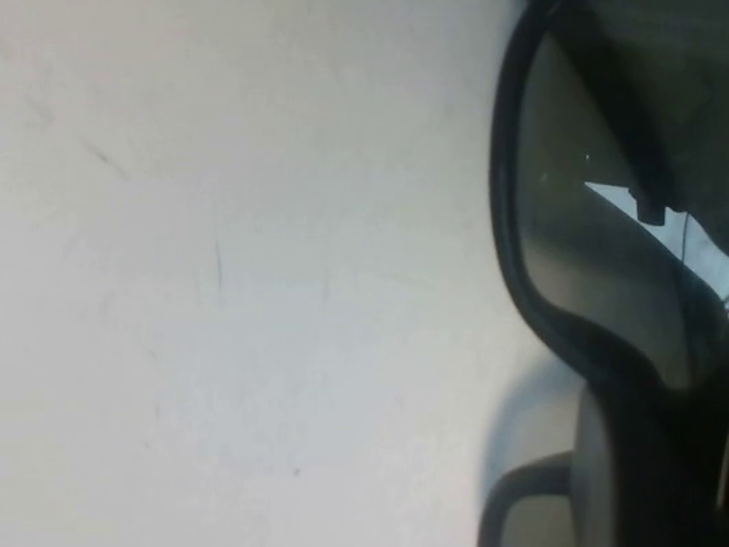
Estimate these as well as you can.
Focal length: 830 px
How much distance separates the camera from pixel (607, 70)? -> 0.136 meters, roughly.
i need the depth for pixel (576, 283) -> Roughly 0.148 meters from the viewpoint.
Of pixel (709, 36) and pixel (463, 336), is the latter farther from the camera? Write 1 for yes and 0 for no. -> 1
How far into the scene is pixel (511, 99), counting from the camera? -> Maybe 0.139 meters.
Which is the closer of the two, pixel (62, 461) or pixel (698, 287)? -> Pixel (698, 287).
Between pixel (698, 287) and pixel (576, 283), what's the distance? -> Best guess: 0.020 meters.
